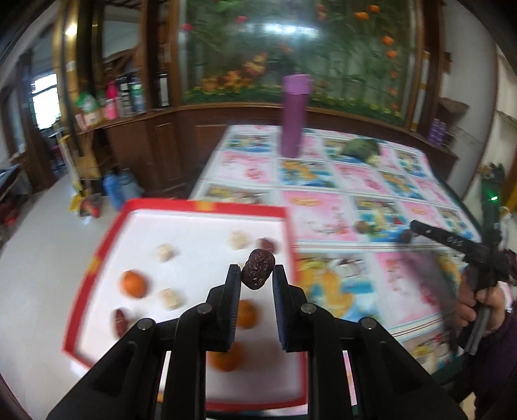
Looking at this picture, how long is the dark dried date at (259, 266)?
26 millimetres.
